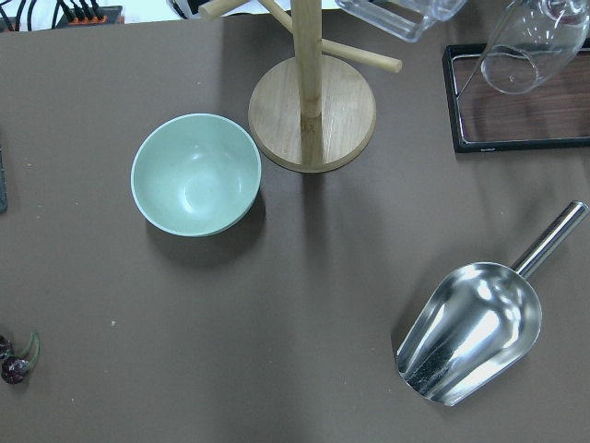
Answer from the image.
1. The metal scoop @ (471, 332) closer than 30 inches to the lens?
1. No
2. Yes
2
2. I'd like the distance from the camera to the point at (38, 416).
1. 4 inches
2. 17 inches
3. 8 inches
2
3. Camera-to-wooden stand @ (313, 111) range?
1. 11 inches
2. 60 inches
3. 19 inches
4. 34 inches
3
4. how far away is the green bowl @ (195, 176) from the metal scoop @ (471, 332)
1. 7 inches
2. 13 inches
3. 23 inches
2
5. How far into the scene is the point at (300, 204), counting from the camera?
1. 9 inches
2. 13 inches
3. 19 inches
3
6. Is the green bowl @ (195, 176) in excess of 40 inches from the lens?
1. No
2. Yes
1
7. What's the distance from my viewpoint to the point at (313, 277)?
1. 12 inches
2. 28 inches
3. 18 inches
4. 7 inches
3
